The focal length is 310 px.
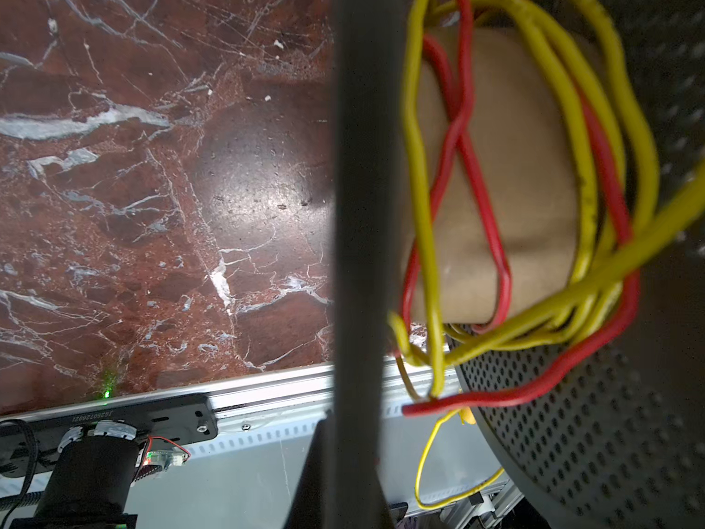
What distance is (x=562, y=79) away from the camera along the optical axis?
0.07 meters

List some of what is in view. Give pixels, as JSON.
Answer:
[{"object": "spool", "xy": [520, 175]}]

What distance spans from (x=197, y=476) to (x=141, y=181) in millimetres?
379

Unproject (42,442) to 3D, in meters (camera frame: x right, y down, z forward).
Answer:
(-0.288, 0.154, 0.280)

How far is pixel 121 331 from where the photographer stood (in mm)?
245

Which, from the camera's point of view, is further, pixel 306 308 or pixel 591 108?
pixel 306 308

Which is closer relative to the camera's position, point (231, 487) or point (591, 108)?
point (591, 108)

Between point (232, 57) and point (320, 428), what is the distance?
17.2 centimetres

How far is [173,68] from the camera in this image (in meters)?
0.16

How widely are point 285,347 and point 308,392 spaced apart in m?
0.08

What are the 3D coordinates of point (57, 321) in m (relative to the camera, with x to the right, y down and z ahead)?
(-0.221, 0.040, 0.226)

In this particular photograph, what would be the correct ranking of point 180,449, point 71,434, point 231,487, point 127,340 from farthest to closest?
point 231,487 → point 180,449 → point 71,434 → point 127,340

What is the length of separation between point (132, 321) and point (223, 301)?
71 millimetres

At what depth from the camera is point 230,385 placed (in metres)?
0.32

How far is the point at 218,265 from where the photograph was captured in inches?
9.12

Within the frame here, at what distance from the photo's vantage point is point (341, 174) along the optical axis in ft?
0.22

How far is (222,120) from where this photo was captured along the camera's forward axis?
177 millimetres

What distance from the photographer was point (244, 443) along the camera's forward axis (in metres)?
0.38
